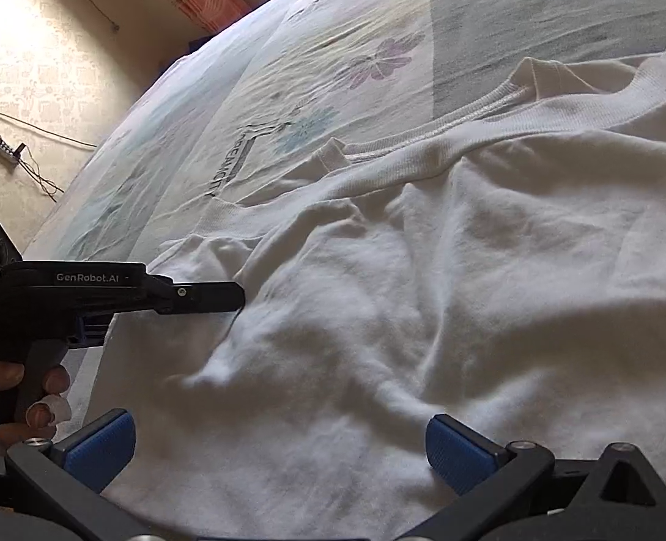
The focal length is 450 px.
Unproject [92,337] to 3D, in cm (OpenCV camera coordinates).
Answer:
(-15.0, 4.0, 25.6)

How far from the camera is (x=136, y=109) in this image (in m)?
1.379

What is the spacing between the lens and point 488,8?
37.0cm

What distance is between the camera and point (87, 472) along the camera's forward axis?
3.63 inches

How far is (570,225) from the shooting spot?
169 millimetres

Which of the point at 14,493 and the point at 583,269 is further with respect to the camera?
the point at 583,269

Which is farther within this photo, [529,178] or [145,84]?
[145,84]

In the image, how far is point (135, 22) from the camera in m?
2.345

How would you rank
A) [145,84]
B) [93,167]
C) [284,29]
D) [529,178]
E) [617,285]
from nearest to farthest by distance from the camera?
[617,285] < [529,178] < [284,29] < [93,167] < [145,84]

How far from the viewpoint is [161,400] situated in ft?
0.812

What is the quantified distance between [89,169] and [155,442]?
114.4 centimetres

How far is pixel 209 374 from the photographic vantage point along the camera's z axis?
0.236 metres

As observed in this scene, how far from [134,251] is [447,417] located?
426 mm

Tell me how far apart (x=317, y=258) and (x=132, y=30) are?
284.8cm

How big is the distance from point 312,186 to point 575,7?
0.901 ft

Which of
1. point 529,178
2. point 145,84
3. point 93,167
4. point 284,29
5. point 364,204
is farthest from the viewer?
point 145,84

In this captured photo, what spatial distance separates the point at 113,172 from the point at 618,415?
0.943 metres

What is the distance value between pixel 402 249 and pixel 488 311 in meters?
0.067

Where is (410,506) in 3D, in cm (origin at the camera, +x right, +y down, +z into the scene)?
(2.9, 8.1, 14.2)

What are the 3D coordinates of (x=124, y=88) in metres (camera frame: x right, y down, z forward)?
(-1.136, -1.056, 2.240)

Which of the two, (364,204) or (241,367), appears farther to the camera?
(364,204)

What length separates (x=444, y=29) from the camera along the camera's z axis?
0.393 meters

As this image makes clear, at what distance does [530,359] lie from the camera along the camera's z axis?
0.148 m
